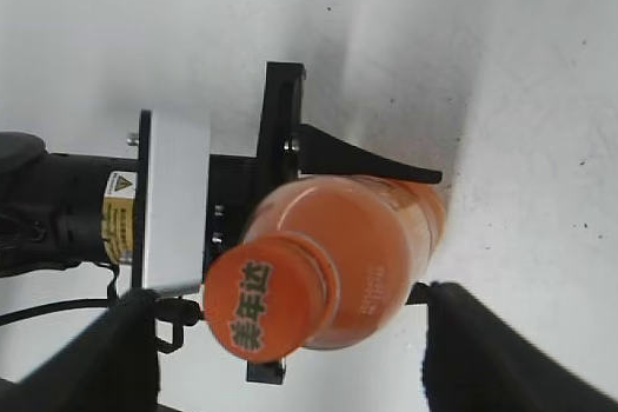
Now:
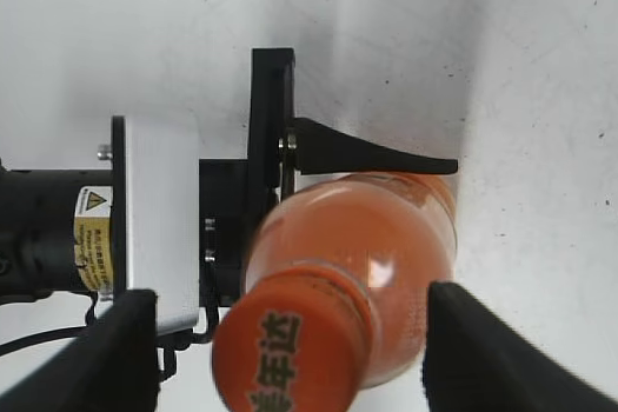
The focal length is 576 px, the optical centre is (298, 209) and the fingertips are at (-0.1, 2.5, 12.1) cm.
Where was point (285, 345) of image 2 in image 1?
[258, 287]
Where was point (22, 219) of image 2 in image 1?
[60, 195]
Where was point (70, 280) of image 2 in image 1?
[96, 251]
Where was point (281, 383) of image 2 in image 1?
[254, 315]
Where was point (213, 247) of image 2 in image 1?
[221, 231]
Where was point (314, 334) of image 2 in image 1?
[281, 281]
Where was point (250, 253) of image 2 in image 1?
[247, 230]
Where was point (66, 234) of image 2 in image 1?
[96, 211]
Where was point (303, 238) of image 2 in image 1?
[288, 215]
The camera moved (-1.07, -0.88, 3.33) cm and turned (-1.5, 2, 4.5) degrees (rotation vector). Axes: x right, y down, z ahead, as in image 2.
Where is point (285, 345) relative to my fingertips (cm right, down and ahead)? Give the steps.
In image 1: (258, 287)
Lens distortion: small
Without the rotation = (258, 287) rotated by (1.5, -2, -4.5) degrees = (244, 276)
Shift in y = 276 - 345 = -69 px
Pixels from centre = 276 - 209 = 67 px
Depth = (focal length × move down - pixels from centre × move ahead) / shift = (576 × (-0.88) - 67 × 3.33) / (-69) = (-506.88 - 223.11) / (-69) = -729.99 / (-69) = 10.6 cm
Right of the camera = (x - centre x) × depth / focal length = (285 - 298) × 10.6 / 576 = -0.2 cm
Down from the camera = (y - centre y) × depth / focal length = (345 - 209) × 10.6 / 576 = 2.5 cm
From the fingertips = (right, down, depth) - fingertips = (-0.2, 2.5, 10.6) - (-0.1, 2.5, 12.1) = (-0.1, 0.0, -1.5) cm
Is that point where the fingertips would close? yes
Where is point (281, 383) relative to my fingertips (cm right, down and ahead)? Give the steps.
In image 1: (254, 315)
Lens distortion: small
Without the rotation = (254, 315) rotated by (1.5, -2, -4.5) degrees = (242, 304)
Shift in y = 304 - 383 = -79 px
Pixels from centre = 304 - 209 = 95 px
Depth = (focal length × move down - pixels from centre × move ahead) / shift = (576 × (-0.88) - 95 × 3.33) / (-79) = (-506.88 - 316.35) / (-79) = -823.23 / (-79) = 10.4 cm
Right of the camera = (x - centre x) × depth / focal length = (281 - 298) × 10.4 / 576 = -0.3 cm
Down from the camera = (y - centre y) × depth / focal length = (383 - 209) × 10.4 / 576 = 3.1 cm
From the fingertips = (right, down, depth) - fingertips = (-0.3, 3.1, 10.4) - (-0.1, 2.5, 12.1) = (-0.2, 0.6, -1.7) cm
Is that point where the fingertips would close? yes
